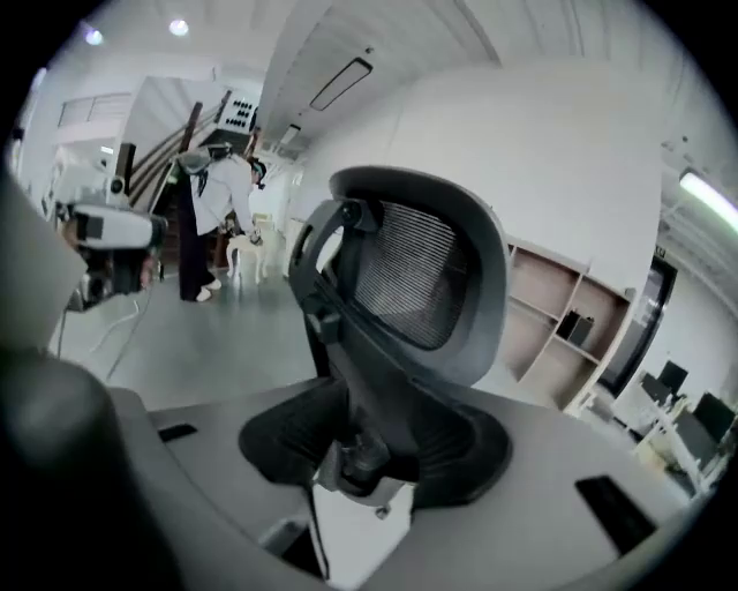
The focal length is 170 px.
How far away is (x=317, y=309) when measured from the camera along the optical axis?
185 millimetres

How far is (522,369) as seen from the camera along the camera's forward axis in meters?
0.682

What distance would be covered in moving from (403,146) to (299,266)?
1.685 m

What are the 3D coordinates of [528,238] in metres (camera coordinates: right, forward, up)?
(0.784, 0.684, 0.272)

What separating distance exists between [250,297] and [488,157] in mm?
2101

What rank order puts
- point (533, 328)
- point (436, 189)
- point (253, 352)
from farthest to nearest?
point (253, 352) > point (533, 328) > point (436, 189)

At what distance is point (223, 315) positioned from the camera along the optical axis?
107.1 cm

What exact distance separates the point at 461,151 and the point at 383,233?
1.269m

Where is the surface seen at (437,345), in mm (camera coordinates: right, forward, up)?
(63, 161, -52)

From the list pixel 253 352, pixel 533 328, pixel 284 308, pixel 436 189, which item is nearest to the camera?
pixel 436 189

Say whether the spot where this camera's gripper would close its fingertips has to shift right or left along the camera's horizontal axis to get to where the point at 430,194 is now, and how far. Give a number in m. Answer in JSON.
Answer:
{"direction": "right", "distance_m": 0.050}

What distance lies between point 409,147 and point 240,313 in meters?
1.929

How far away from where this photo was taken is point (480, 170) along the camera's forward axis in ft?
2.720

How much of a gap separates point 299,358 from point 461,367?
1.060 metres

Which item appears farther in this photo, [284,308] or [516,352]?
[284,308]

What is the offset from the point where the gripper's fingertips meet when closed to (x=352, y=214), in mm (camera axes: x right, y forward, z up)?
(-13, 53, 129)

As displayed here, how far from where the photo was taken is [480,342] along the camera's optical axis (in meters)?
0.138

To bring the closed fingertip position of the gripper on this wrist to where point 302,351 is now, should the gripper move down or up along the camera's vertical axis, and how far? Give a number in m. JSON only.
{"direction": "down", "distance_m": 0.330}

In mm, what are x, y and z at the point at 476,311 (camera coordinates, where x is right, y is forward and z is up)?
(89, 136, -16)

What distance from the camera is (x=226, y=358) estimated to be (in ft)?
2.606

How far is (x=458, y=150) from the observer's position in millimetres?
911

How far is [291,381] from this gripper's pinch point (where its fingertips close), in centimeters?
94.4

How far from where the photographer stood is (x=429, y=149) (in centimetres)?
106.9

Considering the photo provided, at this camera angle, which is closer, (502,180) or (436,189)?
(436,189)

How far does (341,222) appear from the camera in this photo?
158 mm

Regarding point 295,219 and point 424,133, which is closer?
point 424,133

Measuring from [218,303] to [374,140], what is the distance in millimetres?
2180
